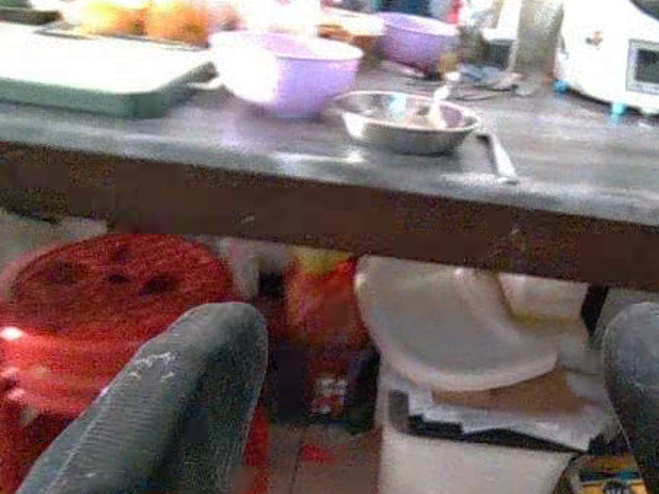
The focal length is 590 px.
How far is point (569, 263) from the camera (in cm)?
52.6
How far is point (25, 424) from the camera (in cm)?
75.3
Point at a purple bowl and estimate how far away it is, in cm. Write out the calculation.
Position in the image: (288, 74)
Edge pixels: (217, 67), (352, 83)
Size in pixels = sqrt((352 - 217)^2 + (83 - 67)^2) = 136 px
True size: about 12.4 cm
Depth = focal length * true size / size in pixels = 590 * 12.4 / 136 = 53.8 cm
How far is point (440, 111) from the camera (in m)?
0.575
